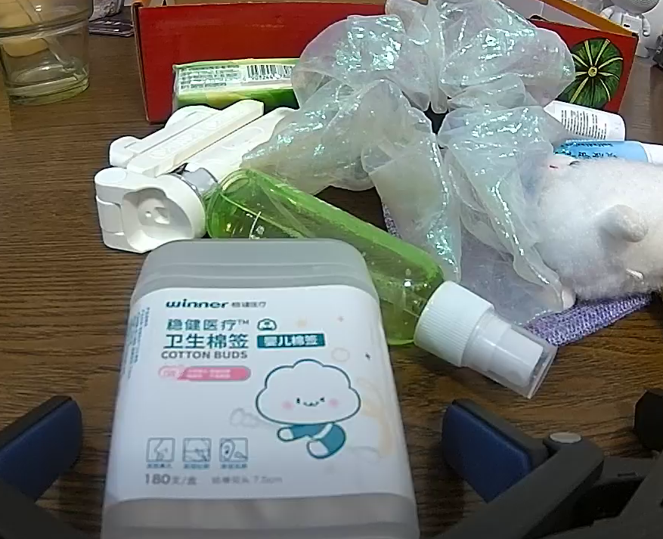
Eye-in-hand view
From the camera's viewpoint, the farther of point [308, 20] and point [196, 128] is point [308, 20].
The depth at point [57, 193] is 24 centimetres.
From the camera's viewpoint, the closer of point [128, 507] and point [457, 411] is point [128, 507].
From the viewpoint of this photo, point [533, 274] is 17 centimetres away.
From the viewpoint of this photo, point [415, 465] is 15 centimetres away.
Point [457, 411] and point [308, 20] sit about 23 centimetres from each other.
The real-world distance between point [128, 507] and point [415, 465] is approximately 8 centimetres.
